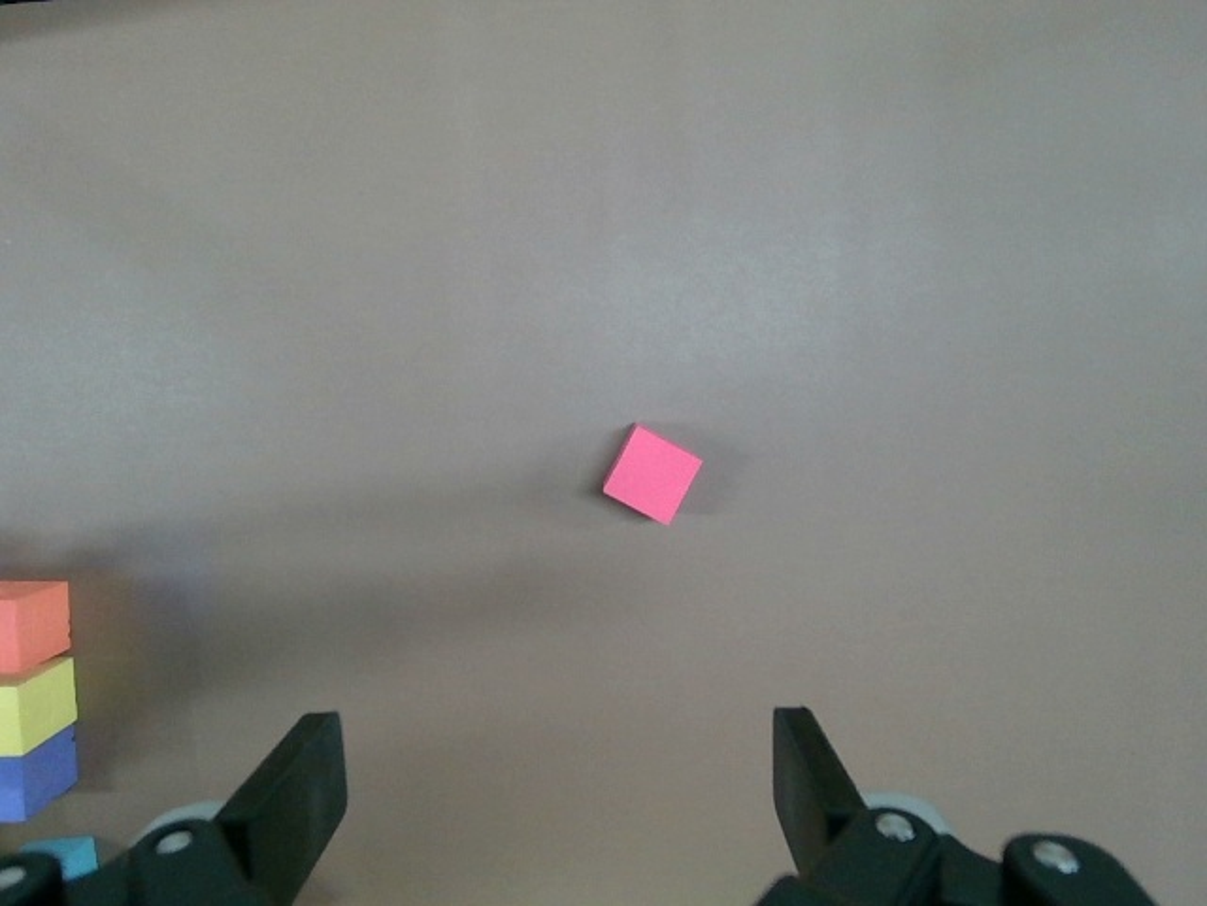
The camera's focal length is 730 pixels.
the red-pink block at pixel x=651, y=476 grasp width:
6 cm.
